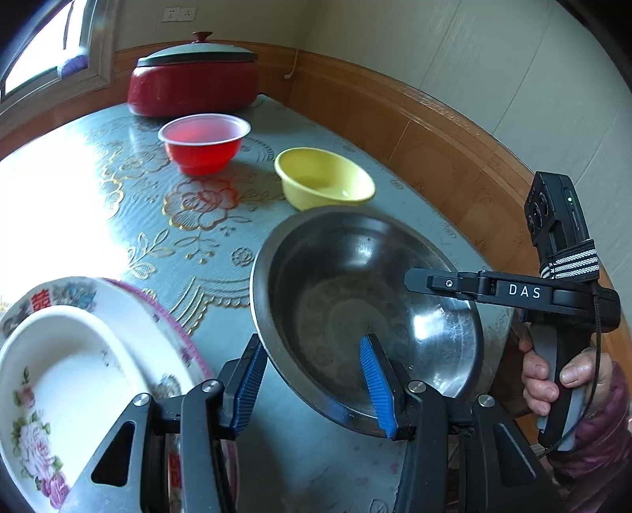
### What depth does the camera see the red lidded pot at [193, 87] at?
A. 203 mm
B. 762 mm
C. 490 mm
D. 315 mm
D. 315 mm

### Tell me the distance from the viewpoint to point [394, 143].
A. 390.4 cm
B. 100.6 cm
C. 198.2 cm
B. 100.6 cm

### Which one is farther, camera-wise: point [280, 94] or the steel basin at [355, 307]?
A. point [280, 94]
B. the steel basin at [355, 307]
A. point [280, 94]

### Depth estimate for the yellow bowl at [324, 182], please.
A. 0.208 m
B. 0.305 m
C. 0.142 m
B. 0.305 m

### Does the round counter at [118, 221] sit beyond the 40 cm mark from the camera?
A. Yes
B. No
B. No

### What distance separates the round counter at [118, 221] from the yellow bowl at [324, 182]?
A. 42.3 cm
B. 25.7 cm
B. 25.7 cm

